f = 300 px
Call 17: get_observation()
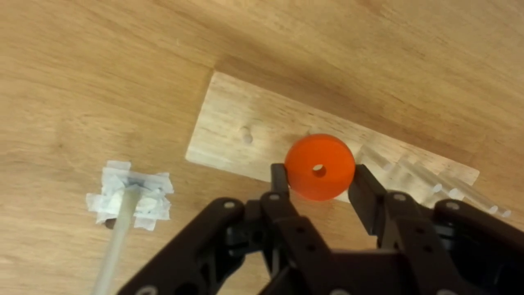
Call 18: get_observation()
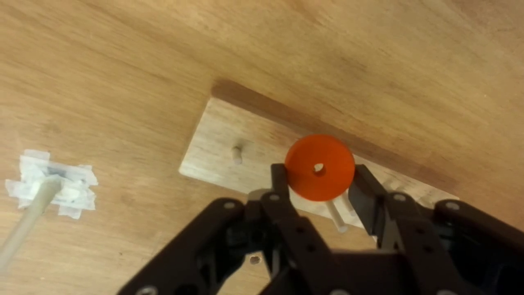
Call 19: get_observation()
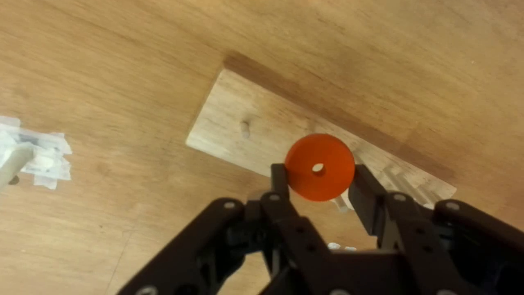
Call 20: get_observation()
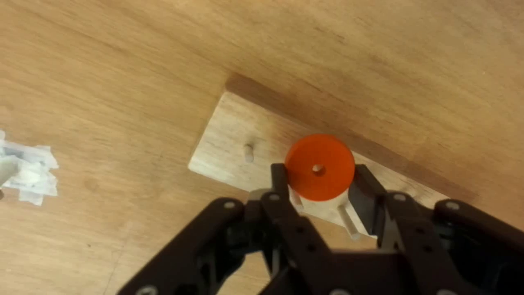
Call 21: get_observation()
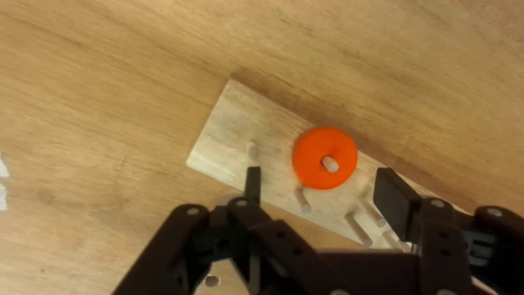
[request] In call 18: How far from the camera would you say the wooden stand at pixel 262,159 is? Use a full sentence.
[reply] The image puts the wooden stand at pixel 262,159 at a depth of 199 mm.
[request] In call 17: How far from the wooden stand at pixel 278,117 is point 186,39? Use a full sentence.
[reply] A straight line from point 186,39 to the wooden stand at pixel 278,117 would be 68 mm long.
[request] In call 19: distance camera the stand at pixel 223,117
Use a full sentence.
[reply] The estimated depth of the stand at pixel 223,117 from the camera is 188 mm.
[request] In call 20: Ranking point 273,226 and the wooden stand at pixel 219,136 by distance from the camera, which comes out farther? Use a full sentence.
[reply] Depth comparison of point 273,226 and the wooden stand at pixel 219,136: the farther is the wooden stand at pixel 219,136.
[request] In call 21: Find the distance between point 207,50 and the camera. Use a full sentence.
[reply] In camera coordinates, point 207,50 has a depth of 159 mm.
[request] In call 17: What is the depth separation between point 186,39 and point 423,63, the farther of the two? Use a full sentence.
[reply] From the camera, point 423,63 is more distant than point 186,39 by 37 mm.
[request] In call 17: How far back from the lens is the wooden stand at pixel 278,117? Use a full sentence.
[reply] The image puts the wooden stand at pixel 278,117 at a depth of 184 mm.
